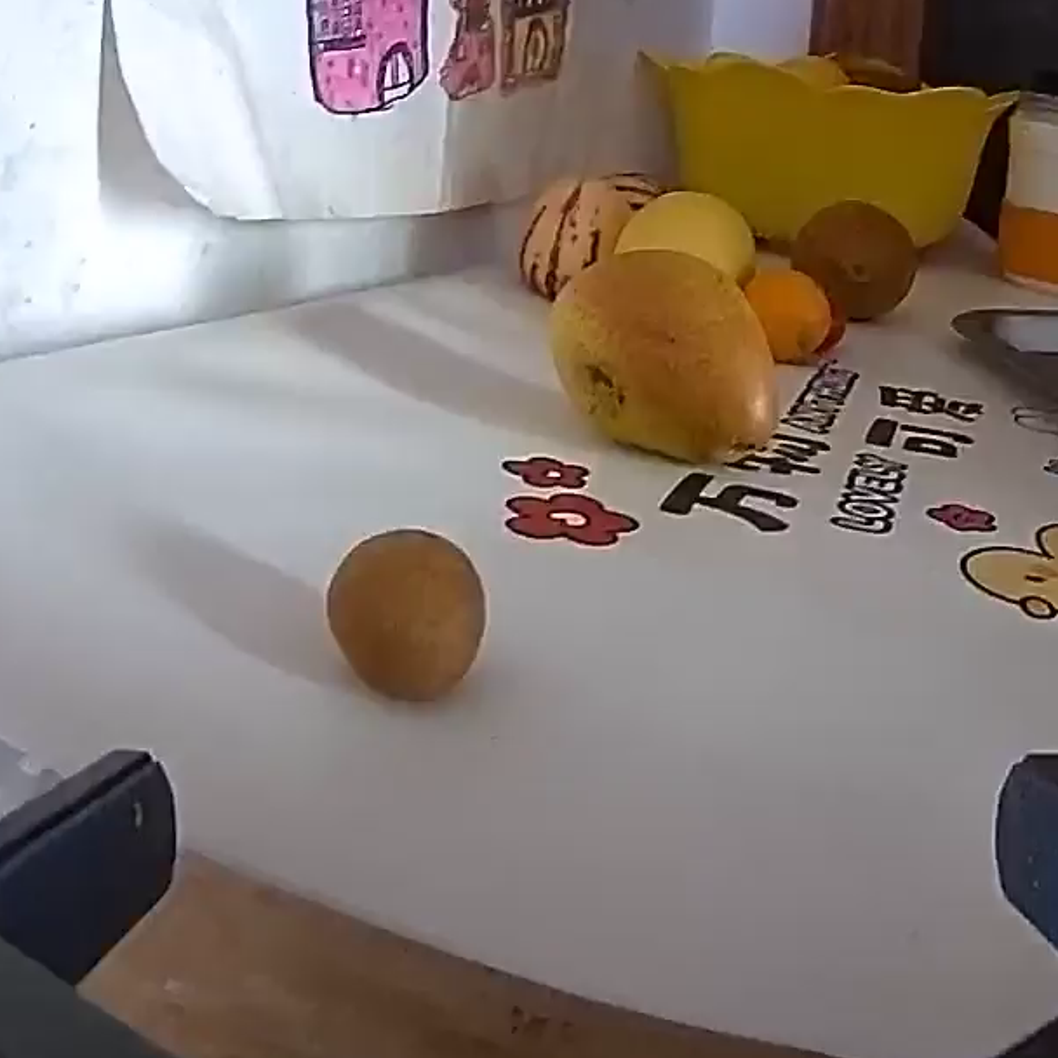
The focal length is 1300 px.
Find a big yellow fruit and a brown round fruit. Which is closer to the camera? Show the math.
Big yellow fruit: at (656, 340), depth ≈ 33.5 cm
Brown round fruit: at (404, 608), depth ≈ 20.6 cm
Compare the depths: 20.6 < 33.5
Closer to the camera: brown round fruit
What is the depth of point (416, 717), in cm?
20.6
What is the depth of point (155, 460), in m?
0.265
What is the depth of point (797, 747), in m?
0.211
